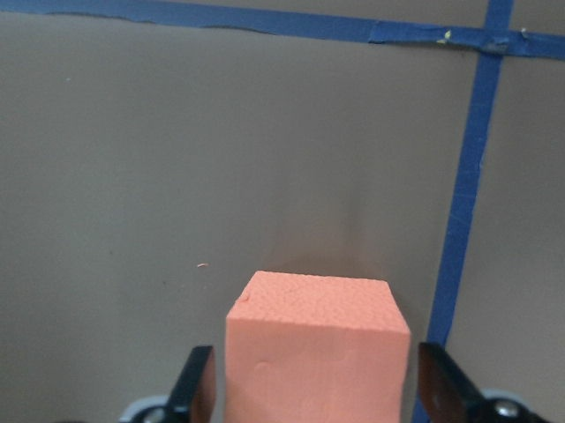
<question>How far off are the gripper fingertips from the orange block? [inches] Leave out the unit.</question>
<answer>1.6</answer>
